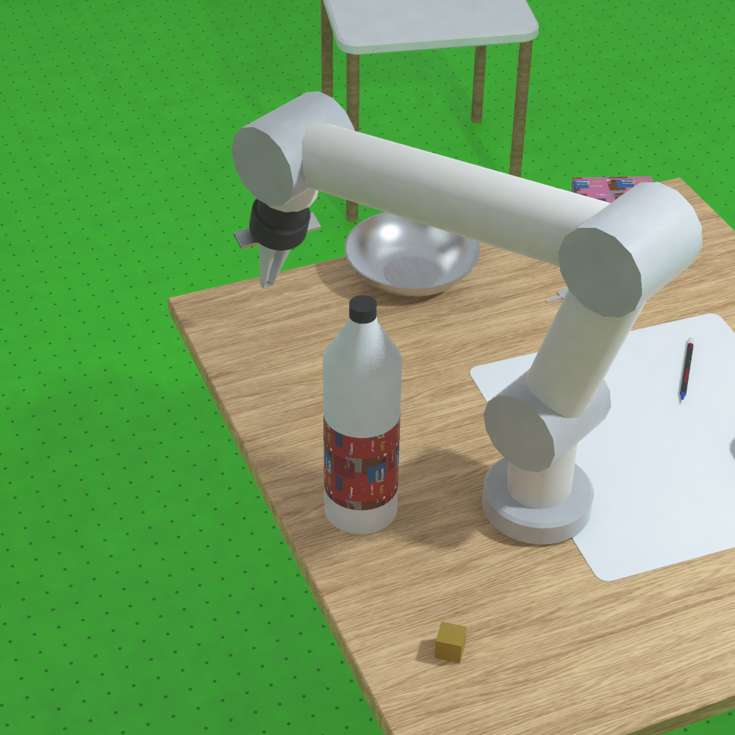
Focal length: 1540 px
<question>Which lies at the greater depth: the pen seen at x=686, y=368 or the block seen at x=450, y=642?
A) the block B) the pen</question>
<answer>B)</answer>
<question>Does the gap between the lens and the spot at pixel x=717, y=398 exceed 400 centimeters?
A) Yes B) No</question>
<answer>B)</answer>
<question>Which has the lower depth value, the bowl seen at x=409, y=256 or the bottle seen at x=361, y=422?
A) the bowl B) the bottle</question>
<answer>B)</answer>
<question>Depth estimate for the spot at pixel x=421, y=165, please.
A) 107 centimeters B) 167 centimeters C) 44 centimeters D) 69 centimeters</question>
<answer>B)</answer>
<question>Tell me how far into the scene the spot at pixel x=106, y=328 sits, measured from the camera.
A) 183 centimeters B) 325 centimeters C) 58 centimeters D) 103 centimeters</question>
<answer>B)</answer>
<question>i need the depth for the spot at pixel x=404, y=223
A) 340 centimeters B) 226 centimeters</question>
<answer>B)</answer>
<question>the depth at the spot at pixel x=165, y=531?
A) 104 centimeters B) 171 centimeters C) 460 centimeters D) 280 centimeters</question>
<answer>D)</answer>
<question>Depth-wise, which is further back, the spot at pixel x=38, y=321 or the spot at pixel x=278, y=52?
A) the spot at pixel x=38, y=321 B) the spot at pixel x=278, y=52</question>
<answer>B)</answer>
